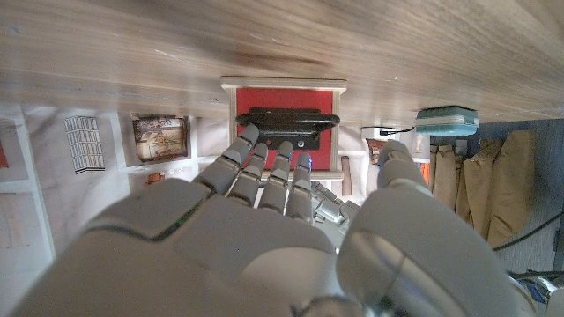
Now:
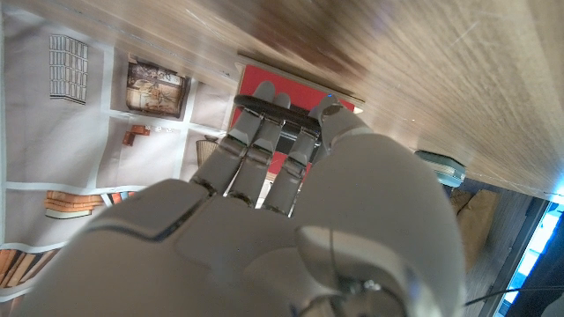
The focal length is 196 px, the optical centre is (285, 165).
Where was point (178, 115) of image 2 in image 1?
[186, 154]
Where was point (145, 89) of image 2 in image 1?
[152, 139]
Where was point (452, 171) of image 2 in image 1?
[462, 118]
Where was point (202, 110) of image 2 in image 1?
[206, 142]
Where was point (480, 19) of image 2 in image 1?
out of view
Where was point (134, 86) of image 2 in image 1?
[142, 140]
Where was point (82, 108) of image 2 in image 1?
[103, 174]
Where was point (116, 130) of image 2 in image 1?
[136, 184]
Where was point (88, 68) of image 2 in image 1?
[100, 137]
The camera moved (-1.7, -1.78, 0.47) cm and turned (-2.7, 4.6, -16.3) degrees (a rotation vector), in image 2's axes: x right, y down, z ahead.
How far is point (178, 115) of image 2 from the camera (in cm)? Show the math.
In image 1: (186, 154)
Lens distortion: small
Corrected for the turn = (186, 154) rotated by (2.7, -4.6, 16.3) degrees = (174, 113)
Disparity in x = 174 − 178 = -4 px, too small to triangulate
Depth ≈ 57.2 cm
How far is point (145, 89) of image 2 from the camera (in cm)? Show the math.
In image 1: (152, 139)
Lens distortion: small, but non-square pixels can throw off triangulation
Depth ≈ 53.2 cm
